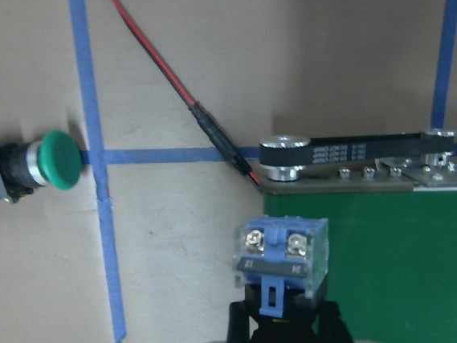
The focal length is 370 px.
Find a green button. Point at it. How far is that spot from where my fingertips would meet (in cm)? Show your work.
Where the fingertips would meet: at (282, 324), depth ≈ 16.0 cm
Green button: at (59, 163), depth ≈ 23.2 cm
Forward = object depth - fingertip depth = 23.2 - 16.0 = 7.2 cm
Right of the fingertips ≈ -13.3 cm
Down from the fingertips ≈ -7.5 cm
Total distance = sqrt(forward^2 + right^2 + down^2) = sqrt(7.2^2 + (-13.3)^2 + (-7.5)^2) = 16.9 cm
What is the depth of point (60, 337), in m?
0.30
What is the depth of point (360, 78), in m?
0.25
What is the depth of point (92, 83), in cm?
24.5
